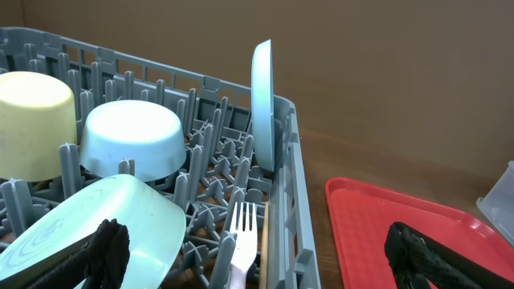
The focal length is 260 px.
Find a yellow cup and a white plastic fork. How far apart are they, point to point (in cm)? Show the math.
Yellow cup: pixel (38, 127), depth ≈ 22.2 cm
White plastic fork: pixel (245, 251), depth ≈ 21.4 cm
Gap across the image ≈ 20.7 cm
Depth gap = 22.2 − 21.4 = 0.8 cm
Distance = √(gap across the image² + depth gap²) = √(20.7² + 0.8²) = 20.7 cm
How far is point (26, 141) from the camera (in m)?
0.22
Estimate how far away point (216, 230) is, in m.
0.29
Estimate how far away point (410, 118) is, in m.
0.60
